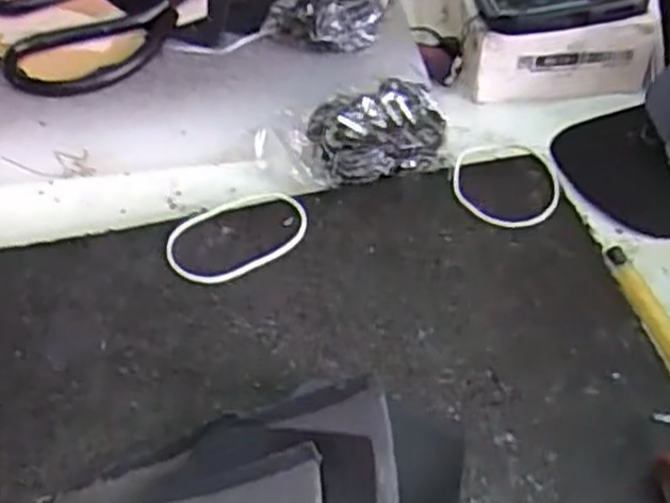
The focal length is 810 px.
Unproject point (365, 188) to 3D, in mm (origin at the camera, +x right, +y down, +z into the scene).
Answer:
(15, -30, 386)

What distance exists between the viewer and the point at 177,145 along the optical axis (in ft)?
1.378

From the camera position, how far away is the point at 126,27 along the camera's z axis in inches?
18.33

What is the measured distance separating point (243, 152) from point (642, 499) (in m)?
0.250

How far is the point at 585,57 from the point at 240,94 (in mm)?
187

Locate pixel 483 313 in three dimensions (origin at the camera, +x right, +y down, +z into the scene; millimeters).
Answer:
(60, 25, 328)

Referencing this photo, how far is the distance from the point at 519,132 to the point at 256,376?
0.677 ft

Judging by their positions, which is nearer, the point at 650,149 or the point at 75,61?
the point at 650,149

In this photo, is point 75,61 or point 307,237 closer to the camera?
point 307,237

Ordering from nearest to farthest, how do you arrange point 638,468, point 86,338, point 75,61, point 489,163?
point 638,468
point 86,338
point 489,163
point 75,61

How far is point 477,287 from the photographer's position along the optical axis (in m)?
0.339

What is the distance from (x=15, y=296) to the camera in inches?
13.58

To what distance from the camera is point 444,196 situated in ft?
1.246

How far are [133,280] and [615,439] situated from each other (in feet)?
0.668

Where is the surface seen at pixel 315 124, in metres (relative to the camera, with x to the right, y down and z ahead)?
(-0.010, -0.063, 0.404)

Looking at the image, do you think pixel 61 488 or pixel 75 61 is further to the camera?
pixel 75 61

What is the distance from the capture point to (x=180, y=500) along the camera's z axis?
0.263 m

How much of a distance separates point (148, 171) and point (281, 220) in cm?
9.0

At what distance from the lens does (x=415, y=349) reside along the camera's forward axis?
31.8 centimetres

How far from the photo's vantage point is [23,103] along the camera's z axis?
430 mm

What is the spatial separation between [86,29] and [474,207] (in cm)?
24.8

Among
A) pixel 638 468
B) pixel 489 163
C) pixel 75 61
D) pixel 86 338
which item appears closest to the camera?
pixel 638 468

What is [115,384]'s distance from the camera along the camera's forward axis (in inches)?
12.36
